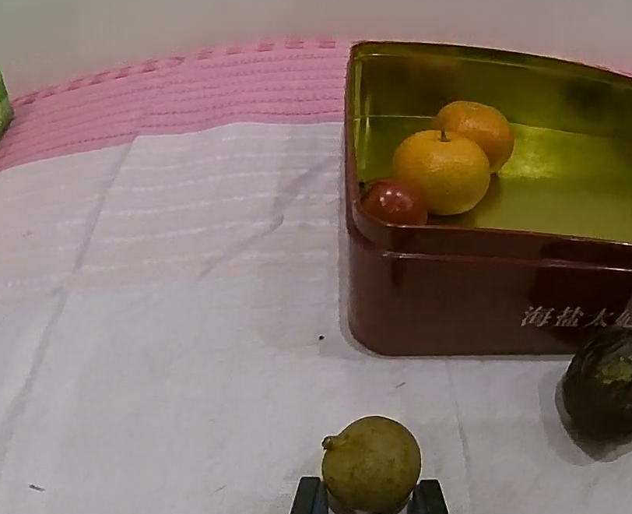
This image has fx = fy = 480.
Q1. depth from camera for the dark wrinkled fruit seen at column 619, row 390
[A] 22.9 cm
[B] 46.0 cm
[C] 11.3 cm
A1. [C] 11.3 cm

Q2. Does the gap between the lens and the small round tan fruit seen at column 370, row 460 exceed 4.8 cm?
[A] Yes
[B] No
A2. [A] Yes

Q3. closer one? the red toffee tin seen at column 598, row 246 / point column 84, row 182
[A] the red toffee tin seen at column 598, row 246
[B] point column 84, row 182
A3. [A] the red toffee tin seen at column 598, row 246

Q4. checking depth order, point column 481, row 308 or point column 380, row 104 nearer the camera?
[A] point column 481, row 308
[B] point column 380, row 104
A4. [A] point column 481, row 308

Q5. What is the depth value of point column 515, row 101?
[A] 12.6 cm
[B] 26.7 cm
A5. [B] 26.7 cm

Q6. How far back from the lens is point column 253, row 181?
[A] 23.6 cm
[B] 15.3 cm
[C] 56.3 cm
[D] 36.4 cm
A6. [A] 23.6 cm

